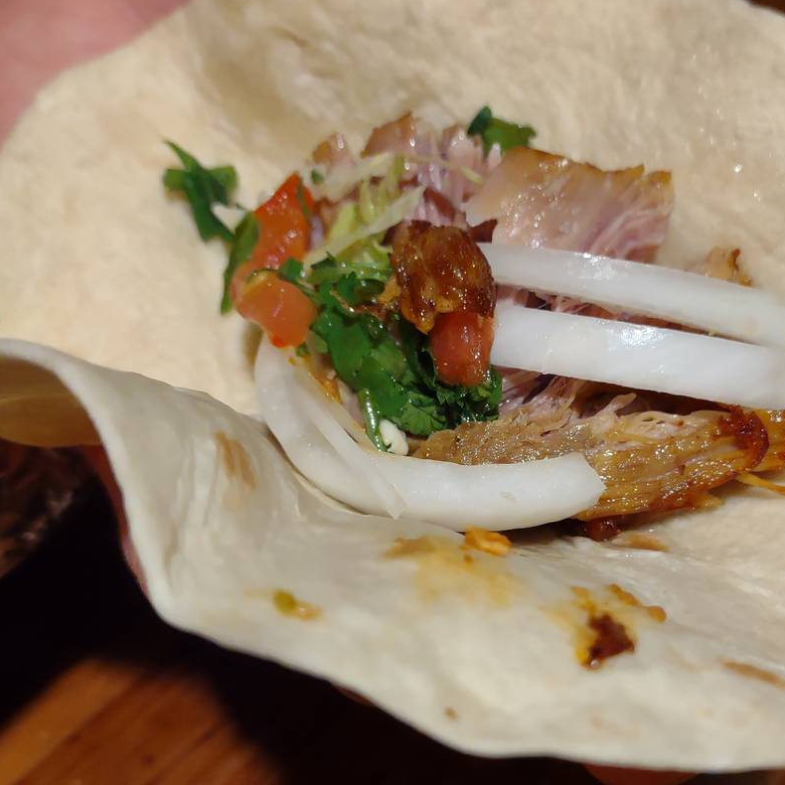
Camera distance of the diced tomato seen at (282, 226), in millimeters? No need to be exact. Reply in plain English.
I'd say 190 millimeters.
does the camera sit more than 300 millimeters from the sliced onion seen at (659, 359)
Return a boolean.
false
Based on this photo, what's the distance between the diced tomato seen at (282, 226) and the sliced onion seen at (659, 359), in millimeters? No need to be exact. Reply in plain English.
That's roughly 64 millimeters.
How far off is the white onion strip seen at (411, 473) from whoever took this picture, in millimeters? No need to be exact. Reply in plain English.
I'd estimate 163 millimeters.
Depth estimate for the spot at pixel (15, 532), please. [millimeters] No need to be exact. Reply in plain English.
Somewhere near 206 millimeters.
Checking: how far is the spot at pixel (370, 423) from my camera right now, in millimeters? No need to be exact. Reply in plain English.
I'd estimate 177 millimeters.
